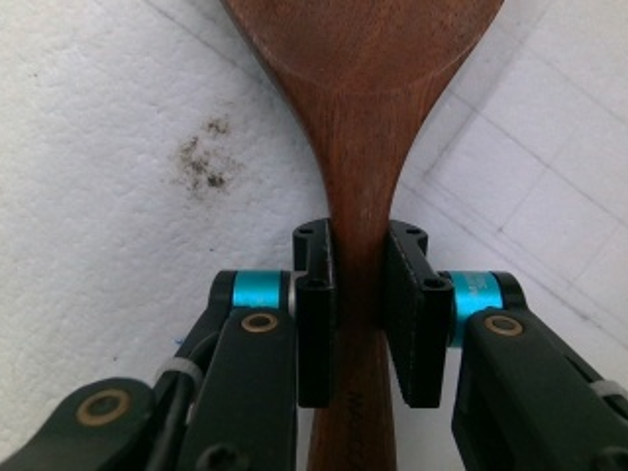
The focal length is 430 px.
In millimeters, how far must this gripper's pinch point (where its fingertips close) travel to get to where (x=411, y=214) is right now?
20

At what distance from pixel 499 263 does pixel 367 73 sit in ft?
0.200

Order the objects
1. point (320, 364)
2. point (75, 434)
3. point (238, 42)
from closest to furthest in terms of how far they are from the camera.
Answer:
point (75, 434), point (320, 364), point (238, 42)

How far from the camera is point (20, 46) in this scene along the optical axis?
4.10 inches

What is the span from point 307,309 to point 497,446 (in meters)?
0.034

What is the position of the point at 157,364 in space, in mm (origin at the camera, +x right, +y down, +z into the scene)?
(-41, 34, 112)

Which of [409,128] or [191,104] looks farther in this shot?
[191,104]

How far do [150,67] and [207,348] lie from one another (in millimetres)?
74

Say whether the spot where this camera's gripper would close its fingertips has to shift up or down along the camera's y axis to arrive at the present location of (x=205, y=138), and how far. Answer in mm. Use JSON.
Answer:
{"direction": "up", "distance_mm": 32}

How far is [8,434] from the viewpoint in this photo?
0.114m

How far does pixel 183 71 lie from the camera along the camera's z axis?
4.11 inches

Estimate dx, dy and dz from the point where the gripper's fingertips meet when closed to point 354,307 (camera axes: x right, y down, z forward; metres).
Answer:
(-0.002, 0.007, -0.029)

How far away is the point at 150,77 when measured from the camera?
0.344ft

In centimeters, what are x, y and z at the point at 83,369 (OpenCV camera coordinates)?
(-6.1, 3.6, 11.2)

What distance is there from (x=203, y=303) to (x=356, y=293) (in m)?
0.045

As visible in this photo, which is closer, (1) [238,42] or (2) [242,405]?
(2) [242,405]

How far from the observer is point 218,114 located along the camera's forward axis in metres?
0.105

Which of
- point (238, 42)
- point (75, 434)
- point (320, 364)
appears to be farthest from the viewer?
point (238, 42)

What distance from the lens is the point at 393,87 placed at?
0.078 metres

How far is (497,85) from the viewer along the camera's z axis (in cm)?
10.4

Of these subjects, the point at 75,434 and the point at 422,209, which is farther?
the point at 422,209

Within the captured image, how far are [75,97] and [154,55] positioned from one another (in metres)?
0.022

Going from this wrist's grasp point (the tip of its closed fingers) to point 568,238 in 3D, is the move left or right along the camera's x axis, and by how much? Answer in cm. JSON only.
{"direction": "right", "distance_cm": 5.5}

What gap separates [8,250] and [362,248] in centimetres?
9.2

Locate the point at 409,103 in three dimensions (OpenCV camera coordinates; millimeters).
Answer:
(18, -25, 79)

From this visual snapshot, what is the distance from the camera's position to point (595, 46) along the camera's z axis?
10.3 cm

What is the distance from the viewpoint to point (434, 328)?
6.8 cm
